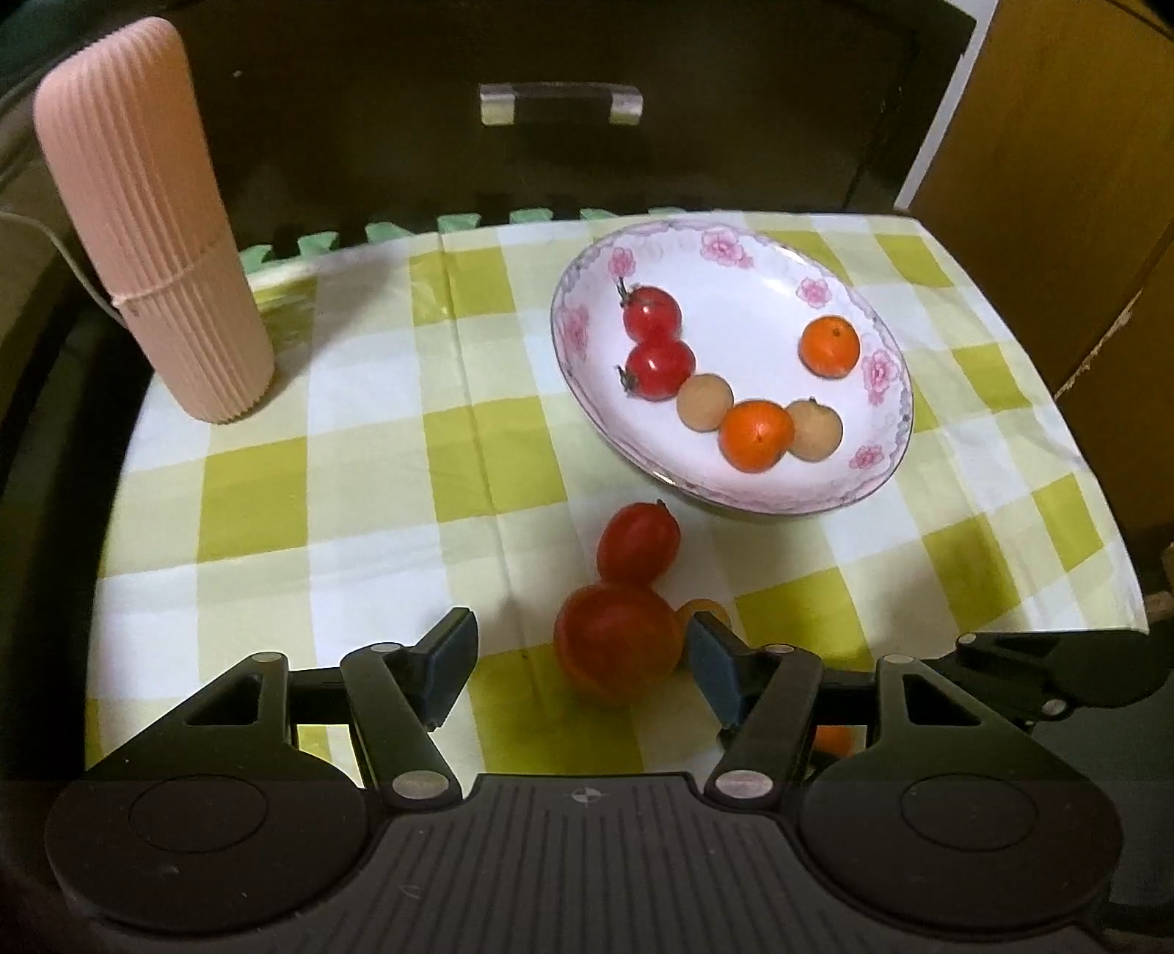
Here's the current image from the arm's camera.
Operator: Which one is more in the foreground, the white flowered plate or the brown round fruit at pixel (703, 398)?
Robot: the brown round fruit
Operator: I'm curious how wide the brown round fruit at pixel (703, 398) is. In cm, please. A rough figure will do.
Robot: ~2 centimeters
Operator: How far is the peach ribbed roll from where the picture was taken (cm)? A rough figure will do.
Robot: ~16 centimeters
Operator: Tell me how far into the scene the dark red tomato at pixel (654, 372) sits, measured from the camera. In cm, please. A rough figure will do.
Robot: ~24 centimeters
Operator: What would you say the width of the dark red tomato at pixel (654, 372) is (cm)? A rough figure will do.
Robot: ~3 centimeters
